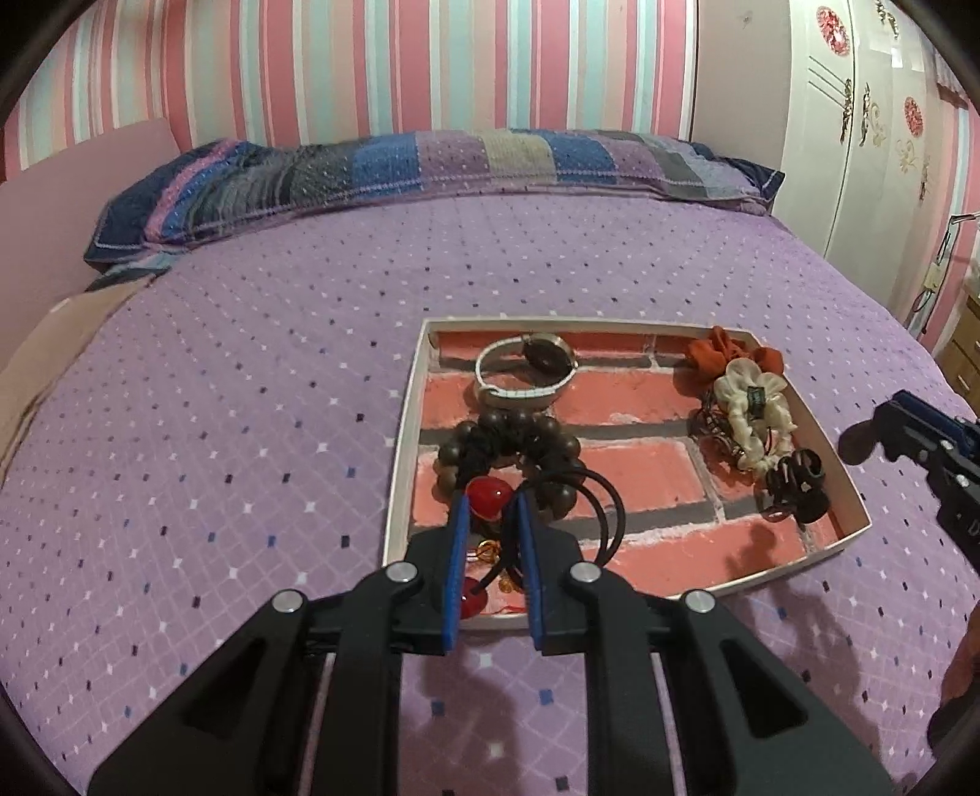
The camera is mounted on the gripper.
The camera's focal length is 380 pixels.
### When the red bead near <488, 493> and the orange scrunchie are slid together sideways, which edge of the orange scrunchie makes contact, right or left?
left

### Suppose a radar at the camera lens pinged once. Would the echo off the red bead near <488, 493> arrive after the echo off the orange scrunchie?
no

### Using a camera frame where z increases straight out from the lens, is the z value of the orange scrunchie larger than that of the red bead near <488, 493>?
yes

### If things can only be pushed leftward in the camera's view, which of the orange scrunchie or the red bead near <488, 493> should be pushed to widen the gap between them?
the red bead

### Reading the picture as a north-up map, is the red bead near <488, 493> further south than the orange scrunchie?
yes

